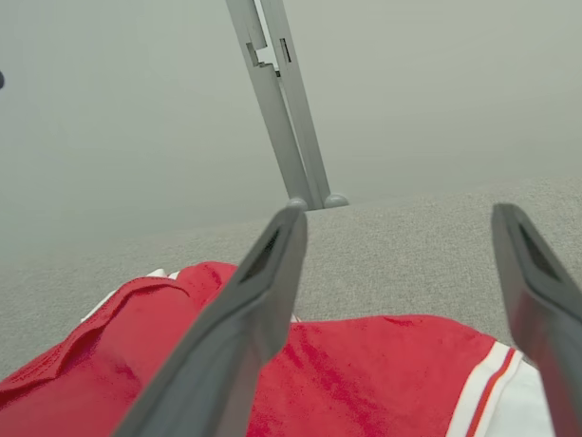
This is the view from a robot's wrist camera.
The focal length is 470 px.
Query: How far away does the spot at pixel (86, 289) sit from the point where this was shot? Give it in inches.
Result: 18.1 inches
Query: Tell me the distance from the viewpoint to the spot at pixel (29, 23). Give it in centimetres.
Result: 76.2 centimetres
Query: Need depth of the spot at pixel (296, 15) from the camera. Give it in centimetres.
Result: 66.5 centimetres
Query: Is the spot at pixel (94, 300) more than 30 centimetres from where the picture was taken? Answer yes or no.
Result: yes
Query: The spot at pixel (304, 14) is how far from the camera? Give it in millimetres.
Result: 663 millimetres
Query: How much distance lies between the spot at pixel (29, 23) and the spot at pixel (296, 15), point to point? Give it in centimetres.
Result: 41.0 centimetres
